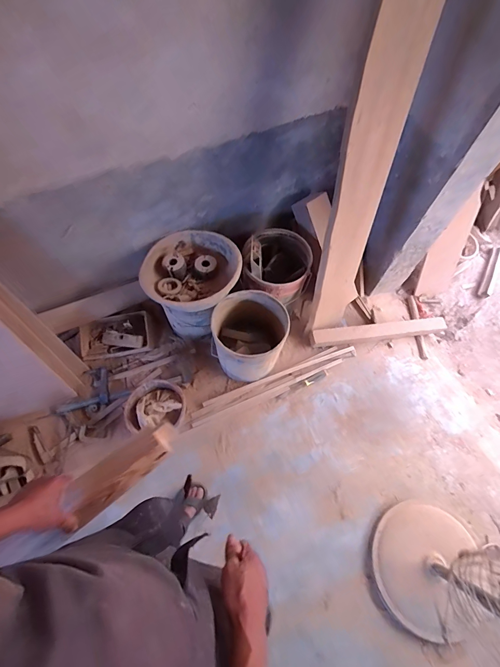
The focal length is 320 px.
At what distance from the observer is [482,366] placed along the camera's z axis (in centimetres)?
167.5

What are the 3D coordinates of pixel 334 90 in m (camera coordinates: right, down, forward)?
(0.283, -0.816, 1.083)

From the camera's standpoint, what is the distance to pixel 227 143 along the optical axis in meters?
1.107

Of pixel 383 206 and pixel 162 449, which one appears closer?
pixel 162 449

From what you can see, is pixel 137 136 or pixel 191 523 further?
pixel 191 523

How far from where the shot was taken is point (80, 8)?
1.806ft

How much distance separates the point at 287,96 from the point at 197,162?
0.368 metres

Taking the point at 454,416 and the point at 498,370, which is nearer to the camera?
the point at 454,416

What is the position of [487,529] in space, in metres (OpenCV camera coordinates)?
(0.949, 0.781, 1.287)

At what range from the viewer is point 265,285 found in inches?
52.23

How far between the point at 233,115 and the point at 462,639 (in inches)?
75.82

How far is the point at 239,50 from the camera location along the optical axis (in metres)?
0.907

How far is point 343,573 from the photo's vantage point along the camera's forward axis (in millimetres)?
1199

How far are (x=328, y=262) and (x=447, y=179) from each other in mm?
464

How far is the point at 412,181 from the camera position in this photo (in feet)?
4.010

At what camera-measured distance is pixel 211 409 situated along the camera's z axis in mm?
1440

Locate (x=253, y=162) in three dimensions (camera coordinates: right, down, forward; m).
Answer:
(0.013, -0.649, 1.221)

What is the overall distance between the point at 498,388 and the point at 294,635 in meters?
1.432

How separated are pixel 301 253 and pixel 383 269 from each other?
39.8 cm

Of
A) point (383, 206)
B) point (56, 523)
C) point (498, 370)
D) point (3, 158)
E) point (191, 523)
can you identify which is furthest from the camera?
point (498, 370)

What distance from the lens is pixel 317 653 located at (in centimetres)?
111.9

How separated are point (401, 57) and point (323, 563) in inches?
62.66

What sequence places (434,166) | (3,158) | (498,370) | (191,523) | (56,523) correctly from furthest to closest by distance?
(498,370), (191,523), (434,166), (3,158), (56,523)
